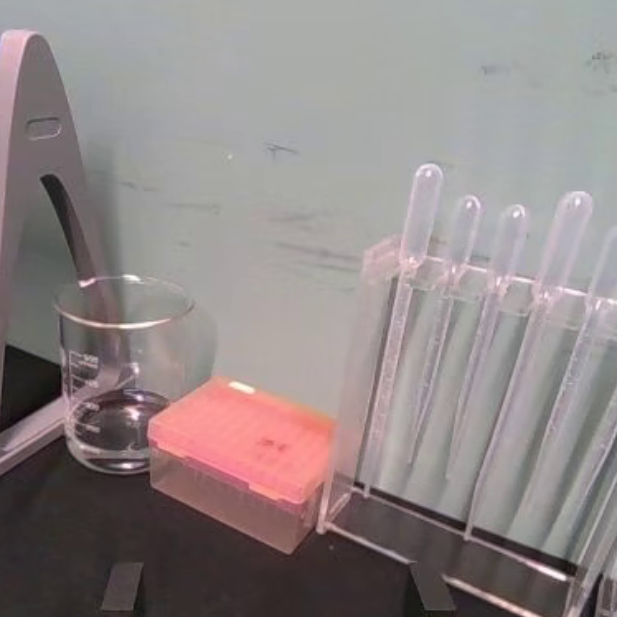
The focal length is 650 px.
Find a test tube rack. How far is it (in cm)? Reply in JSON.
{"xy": [510, 396], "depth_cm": 38.2}
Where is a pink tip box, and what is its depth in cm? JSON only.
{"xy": [240, 454], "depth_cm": 40.0}
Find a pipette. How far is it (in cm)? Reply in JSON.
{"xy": [426, 187], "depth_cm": 34.5}
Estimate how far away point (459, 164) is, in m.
0.354
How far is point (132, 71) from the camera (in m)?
0.435
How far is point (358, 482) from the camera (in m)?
0.456
